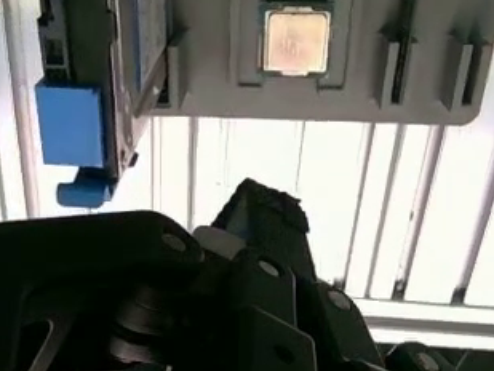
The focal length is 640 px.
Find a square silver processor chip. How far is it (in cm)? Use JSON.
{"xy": [298, 31], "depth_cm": 31.6}
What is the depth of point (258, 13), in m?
0.317
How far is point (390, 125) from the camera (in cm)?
36.1
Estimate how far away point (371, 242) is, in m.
0.403
